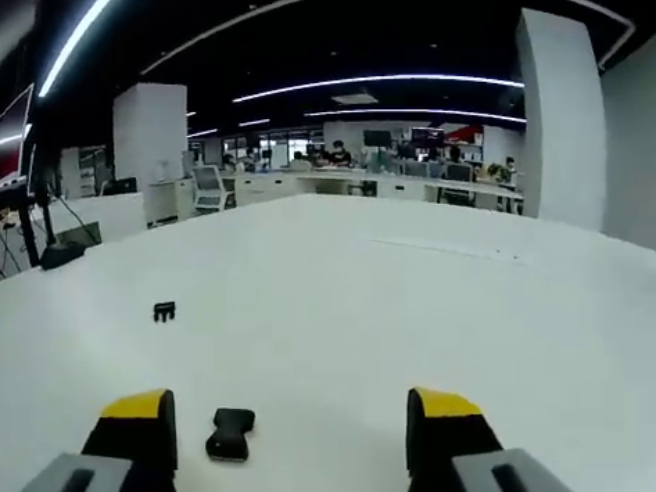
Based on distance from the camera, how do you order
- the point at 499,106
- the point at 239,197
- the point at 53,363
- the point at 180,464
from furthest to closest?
the point at 499,106
the point at 239,197
the point at 53,363
the point at 180,464

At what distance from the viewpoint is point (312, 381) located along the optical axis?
160mm

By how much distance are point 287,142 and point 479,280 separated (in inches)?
224.89

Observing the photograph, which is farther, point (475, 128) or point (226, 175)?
point (475, 128)

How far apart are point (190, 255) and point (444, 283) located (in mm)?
341

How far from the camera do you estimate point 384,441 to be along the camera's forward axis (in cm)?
11.7

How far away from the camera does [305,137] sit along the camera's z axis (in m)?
5.509

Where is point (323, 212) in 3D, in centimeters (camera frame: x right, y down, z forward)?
(-1.0, -8.3, 72.6)

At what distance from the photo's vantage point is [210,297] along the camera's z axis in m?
0.263

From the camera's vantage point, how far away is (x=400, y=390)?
15.2cm

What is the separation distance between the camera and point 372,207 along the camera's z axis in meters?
0.803

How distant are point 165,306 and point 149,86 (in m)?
5.268

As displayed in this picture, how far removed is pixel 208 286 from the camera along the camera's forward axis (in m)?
0.288

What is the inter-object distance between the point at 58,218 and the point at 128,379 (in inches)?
78.27

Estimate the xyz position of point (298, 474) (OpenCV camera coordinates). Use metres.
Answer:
(-0.010, 0.100, 0.099)

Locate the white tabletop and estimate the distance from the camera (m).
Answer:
[433, 313], 0.238 m

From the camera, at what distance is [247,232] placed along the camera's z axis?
53.0cm

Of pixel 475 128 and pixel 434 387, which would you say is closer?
pixel 434 387
